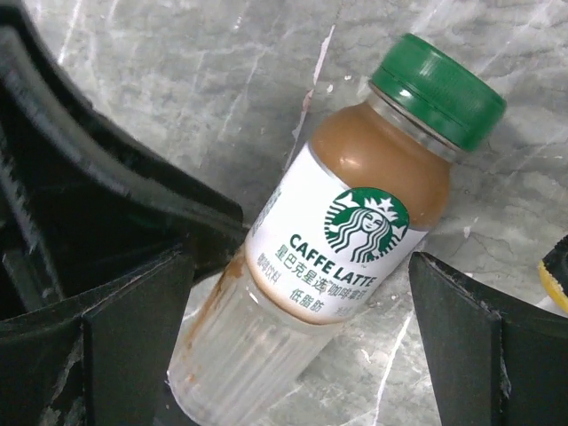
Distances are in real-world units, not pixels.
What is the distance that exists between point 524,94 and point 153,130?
0.187 meters

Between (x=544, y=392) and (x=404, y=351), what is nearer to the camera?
(x=544, y=392)

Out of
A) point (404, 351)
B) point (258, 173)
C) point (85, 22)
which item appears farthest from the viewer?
point (85, 22)

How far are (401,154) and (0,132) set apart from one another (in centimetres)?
10.0

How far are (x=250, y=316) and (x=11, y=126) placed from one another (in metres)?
0.088

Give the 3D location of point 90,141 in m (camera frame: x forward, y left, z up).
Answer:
(0.115, 0.055, 0.020)

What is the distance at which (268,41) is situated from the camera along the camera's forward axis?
17.6 cm

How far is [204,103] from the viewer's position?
202 mm

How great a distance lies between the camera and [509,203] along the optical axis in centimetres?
13.3

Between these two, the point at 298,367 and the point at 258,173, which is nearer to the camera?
the point at 298,367

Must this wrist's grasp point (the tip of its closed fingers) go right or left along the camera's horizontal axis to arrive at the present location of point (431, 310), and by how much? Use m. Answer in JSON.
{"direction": "right", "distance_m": 0.039}

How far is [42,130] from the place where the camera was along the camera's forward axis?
3.77 inches

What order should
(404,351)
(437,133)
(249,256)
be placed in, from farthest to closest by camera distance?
1. (404,351)
2. (249,256)
3. (437,133)

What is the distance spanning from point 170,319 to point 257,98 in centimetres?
10.7

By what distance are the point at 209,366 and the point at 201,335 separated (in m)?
0.011

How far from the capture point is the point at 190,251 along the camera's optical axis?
155 mm

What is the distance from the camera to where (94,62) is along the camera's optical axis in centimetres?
24.4

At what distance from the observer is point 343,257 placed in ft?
0.388

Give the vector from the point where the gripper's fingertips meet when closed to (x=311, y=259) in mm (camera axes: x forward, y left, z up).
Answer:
(-28, -2, 3)

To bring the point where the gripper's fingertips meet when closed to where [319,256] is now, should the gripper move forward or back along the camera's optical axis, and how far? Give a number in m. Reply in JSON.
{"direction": "back", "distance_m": 0.029}

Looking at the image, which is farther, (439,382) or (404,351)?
(404,351)

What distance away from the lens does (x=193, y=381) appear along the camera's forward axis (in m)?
0.152

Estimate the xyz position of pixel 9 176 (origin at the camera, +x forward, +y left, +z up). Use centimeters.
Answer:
(9.7, 6.6, 0.9)

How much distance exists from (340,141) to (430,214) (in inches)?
1.40

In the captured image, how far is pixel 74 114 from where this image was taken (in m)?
0.131

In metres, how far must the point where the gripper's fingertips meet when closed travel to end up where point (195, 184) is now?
0.056

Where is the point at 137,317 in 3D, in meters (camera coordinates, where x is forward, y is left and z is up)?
(0.107, 0.039, -0.028)
